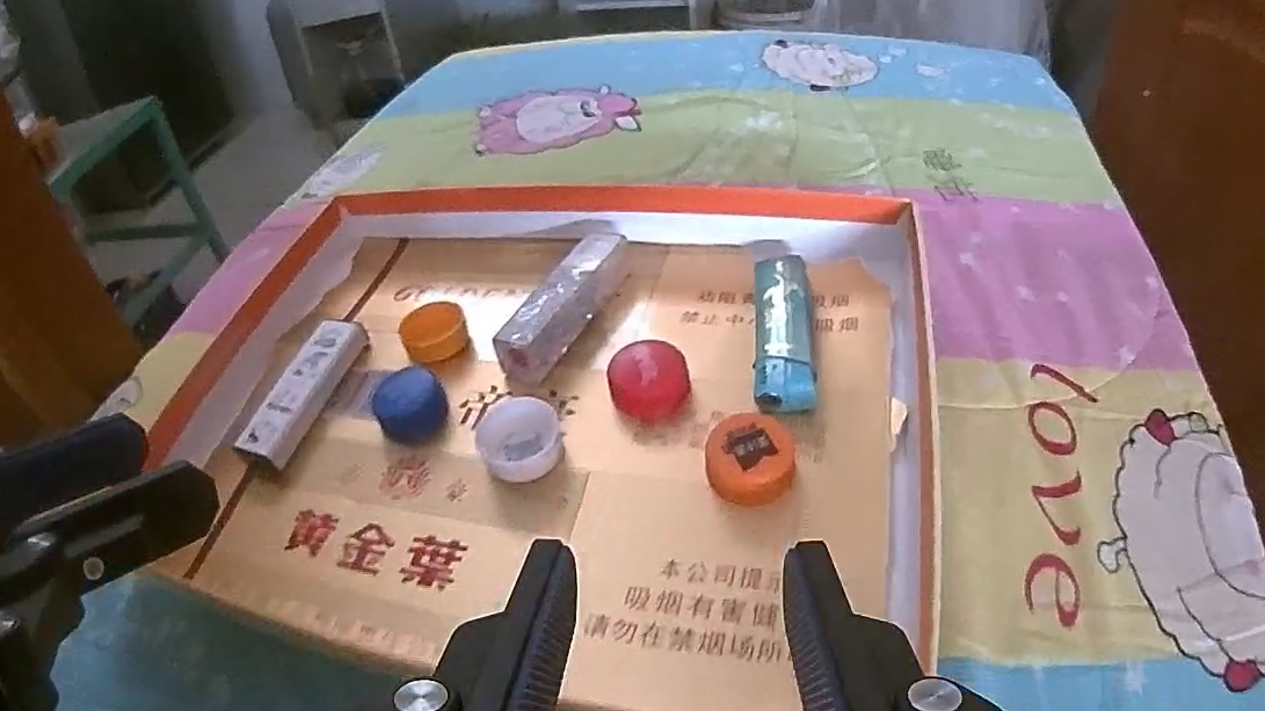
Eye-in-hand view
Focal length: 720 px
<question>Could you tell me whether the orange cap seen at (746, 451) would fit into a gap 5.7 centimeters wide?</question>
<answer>yes</answer>
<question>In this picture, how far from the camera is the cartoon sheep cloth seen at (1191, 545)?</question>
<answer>20 centimeters</answer>
